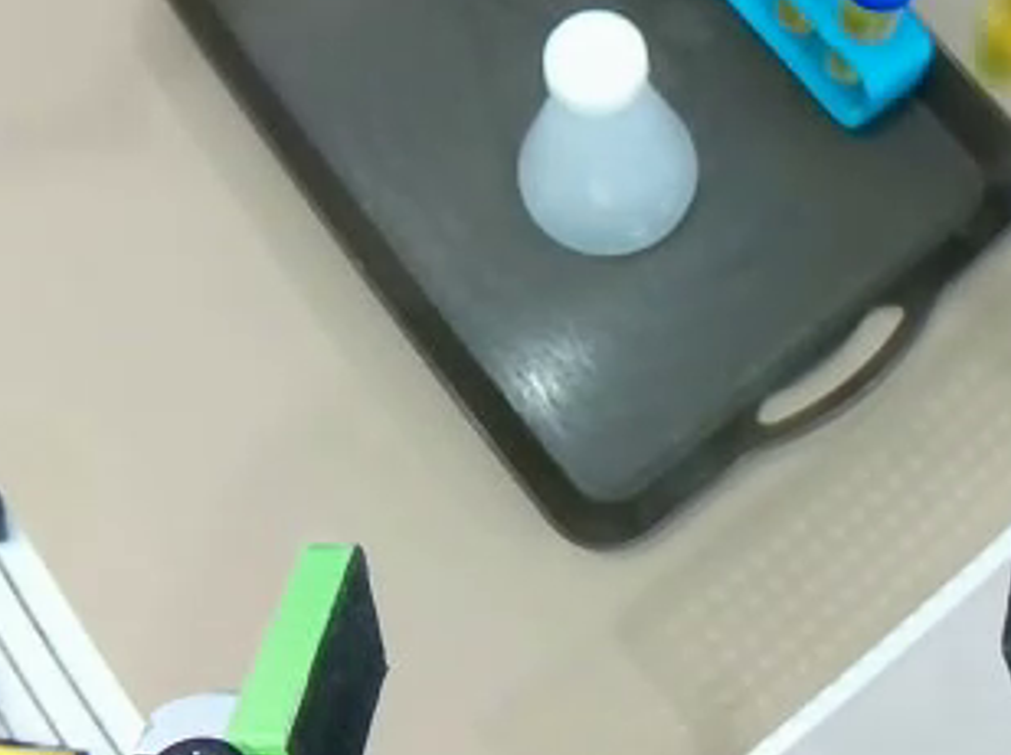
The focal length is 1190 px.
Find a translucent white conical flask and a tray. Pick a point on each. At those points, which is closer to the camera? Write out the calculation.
Translucent white conical flask: at (603, 171), depth ≈ 50.0 cm
Tray: at (371, 4), depth ≈ 59.4 cm
Compare the depths: 50.0 < 59.4
Answer: translucent white conical flask
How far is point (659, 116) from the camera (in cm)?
50.8
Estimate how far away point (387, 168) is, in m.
0.569
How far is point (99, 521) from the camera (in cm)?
52.1
